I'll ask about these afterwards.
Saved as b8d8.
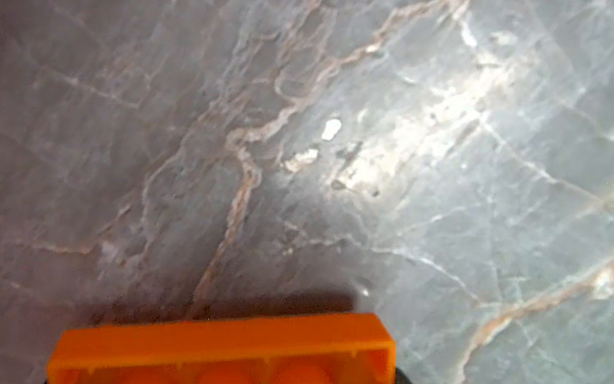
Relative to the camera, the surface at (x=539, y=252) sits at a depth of 106 millimeters.
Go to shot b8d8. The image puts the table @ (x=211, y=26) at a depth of 79 millimeters.
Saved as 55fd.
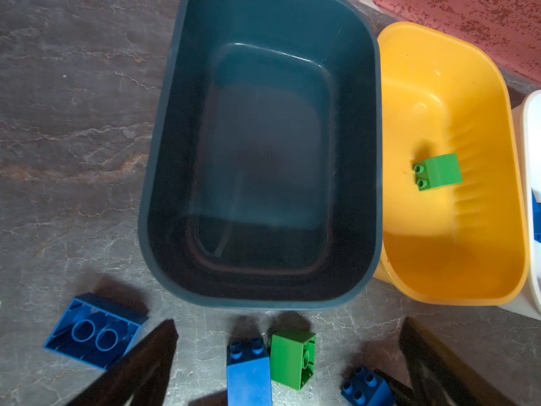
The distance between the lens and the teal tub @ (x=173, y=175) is 180 millimeters.
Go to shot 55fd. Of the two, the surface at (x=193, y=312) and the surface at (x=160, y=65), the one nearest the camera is the surface at (x=193, y=312).
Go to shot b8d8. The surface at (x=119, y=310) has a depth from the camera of 92 millimeters.
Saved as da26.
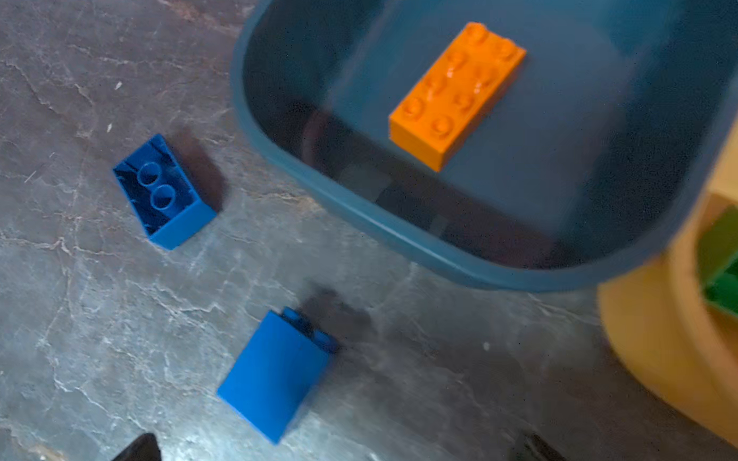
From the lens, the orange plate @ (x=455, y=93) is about 177 millimeters away.
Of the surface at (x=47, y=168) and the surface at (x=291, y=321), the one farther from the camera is the surface at (x=47, y=168).
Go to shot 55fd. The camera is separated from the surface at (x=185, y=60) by 181 millimeters.
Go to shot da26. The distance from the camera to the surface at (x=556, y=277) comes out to 107 millimeters.
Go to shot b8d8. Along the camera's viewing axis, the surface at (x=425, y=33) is 88 millimeters out.
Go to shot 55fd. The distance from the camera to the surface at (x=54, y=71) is 213 millimeters.
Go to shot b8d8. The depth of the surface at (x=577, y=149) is 101 millimeters.
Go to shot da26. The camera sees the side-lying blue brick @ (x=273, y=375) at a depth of 138 millimeters.
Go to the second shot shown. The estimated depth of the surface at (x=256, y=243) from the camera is 213 millimeters.
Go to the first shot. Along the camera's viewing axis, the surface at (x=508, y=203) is 102 millimeters out.
